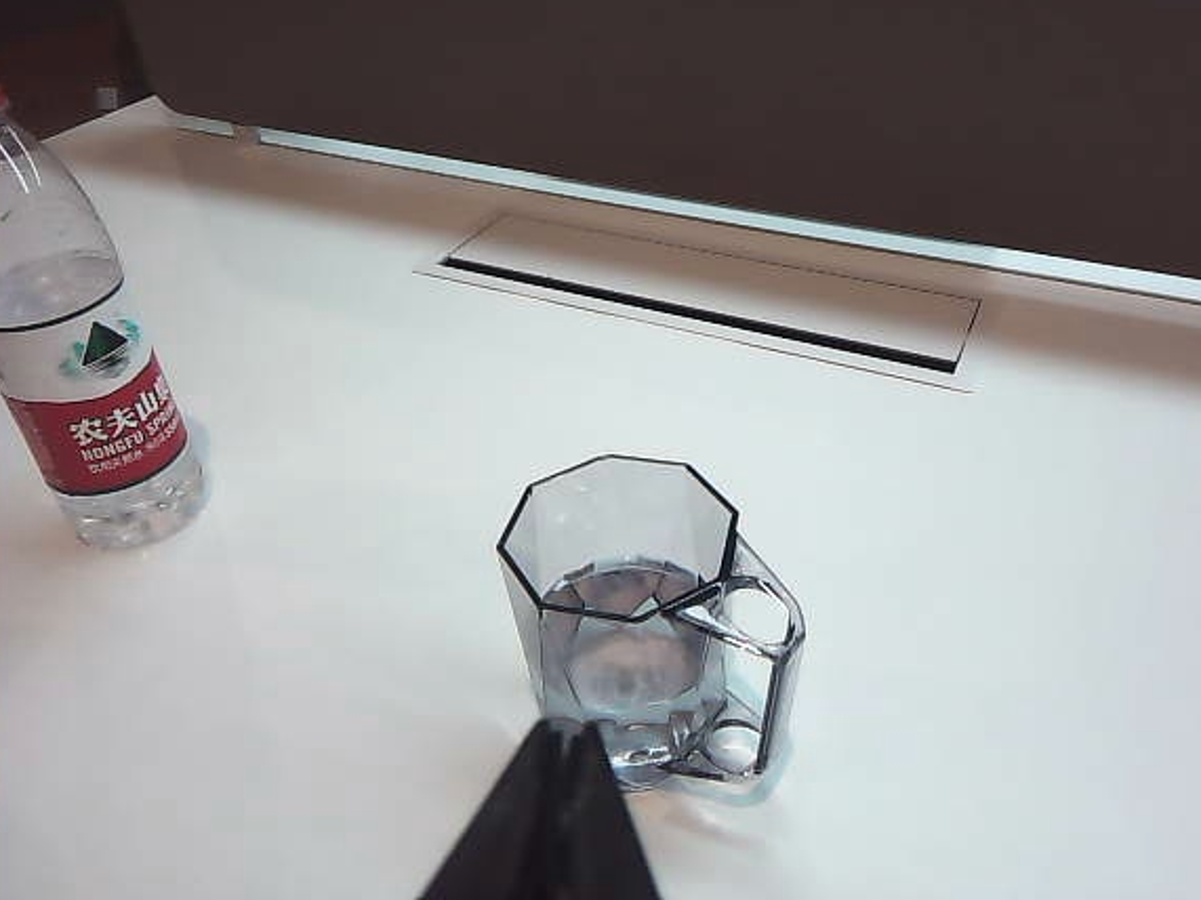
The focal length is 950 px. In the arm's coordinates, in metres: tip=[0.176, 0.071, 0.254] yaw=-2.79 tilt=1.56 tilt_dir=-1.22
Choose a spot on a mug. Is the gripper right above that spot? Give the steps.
Mug: pixel (627, 554)
Going straight down, the gripper lands: below the image
Error right in the image ~ -0.009 m
Error up in the image ~ 0.223 m
Image right, in the arm's axes = (cos(yaw), sin(yaw)) = (cos(-2.79), sin(-2.79)) = (-0.939, -0.344)
Image up, in the arm's axes = (-sin(yaw), cos(yaw)) = (0.344, -0.939)
Move = error right * image right + error up * image up = -0.009 * (-0.939, -0.344) + 0.223 * (0.344, -0.939) = (0.085, -0.206) m
Target = tip + move = (0.176, 0.071) + (0.085, -0.206) = (0.261, -0.135) m
Distance to move = sqrt(0.085**2 + (-0.206)**2) = 0.223 m
Lined up (within 0.02 m)? 0.223 >= 0.02, so no
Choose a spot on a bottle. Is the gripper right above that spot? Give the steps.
Bottle: pixel (66, 348)
Going straight down, the gripper lands: below the image
Error right in the image ~ -0.247 m
Error up in the image ~ 0.283 m
Image right, in the arm's axes = (cos(yaw), sin(yaw)) = (cos(-2.79), sin(-2.79)) = (-0.939, -0.344)
Image up, in the arm's axes = (-sin(yaw), cos(yaw)) = (0.344, -0.939)
Move = error right * image right + error up * image up = -0.247 * (-0.939, -0.344) + 0.283 * (0.344, -0.939) = (0.329, -0.181) m
Target = tip + move = (0.176, 0.071) + (0.329, -0.181) = (0.505, -0.110) m
Distance to move = sqrt(0.329**2 + (-0.181)**2) = 0.376 m
Lined up (within 0.02 m)? 0.376 >= 0.02, so no
